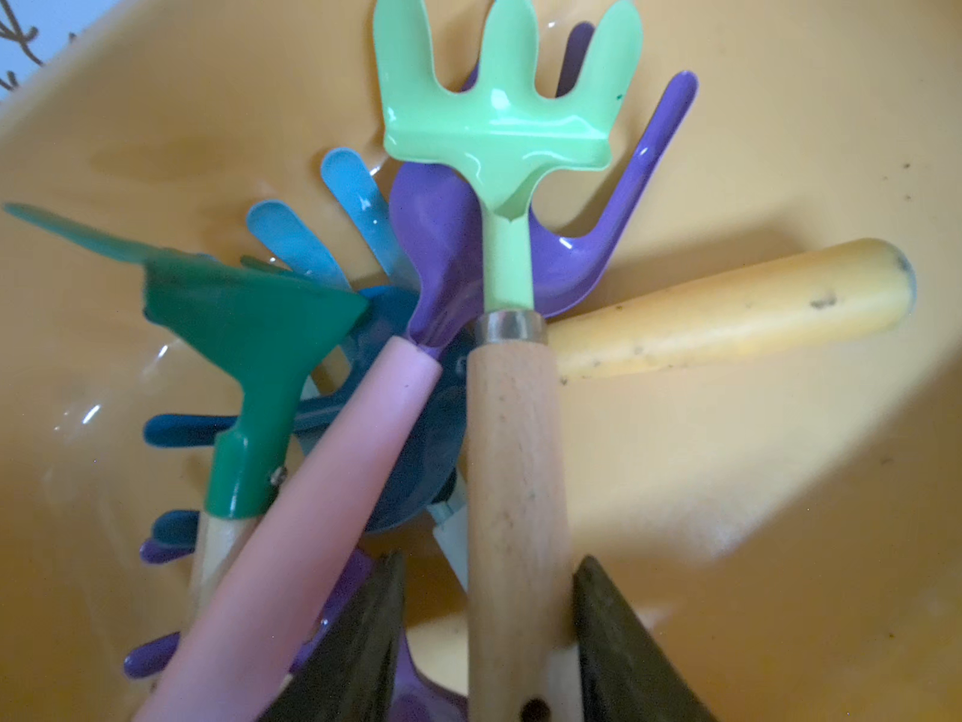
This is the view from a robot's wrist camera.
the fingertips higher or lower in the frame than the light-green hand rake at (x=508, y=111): lower
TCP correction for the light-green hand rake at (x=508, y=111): right 0.009 m, up 0.093 m
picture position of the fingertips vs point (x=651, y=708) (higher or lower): higher
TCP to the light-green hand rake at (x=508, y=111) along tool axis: 0.070 m
